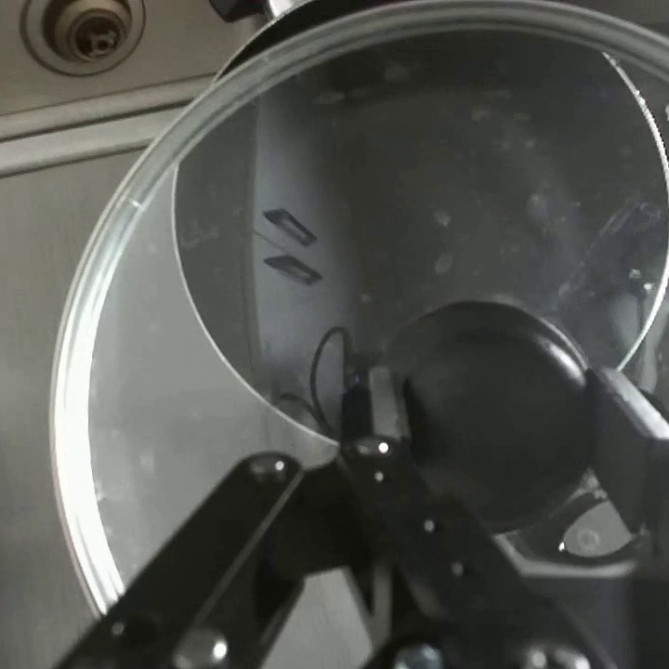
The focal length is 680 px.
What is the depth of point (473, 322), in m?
0.171
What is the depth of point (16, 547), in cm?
42.1
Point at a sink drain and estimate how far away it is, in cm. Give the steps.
Location: (82, 33)
Opposite edges: (24, 37), (139, 37)
Size in the image = 139 - 24 = 115 px
Physical size ≈ 11.0 cm
Distance = focal length * physical size / size in the image = 680 * 11.0 / 115 = 65.0 cm
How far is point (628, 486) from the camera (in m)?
0.141
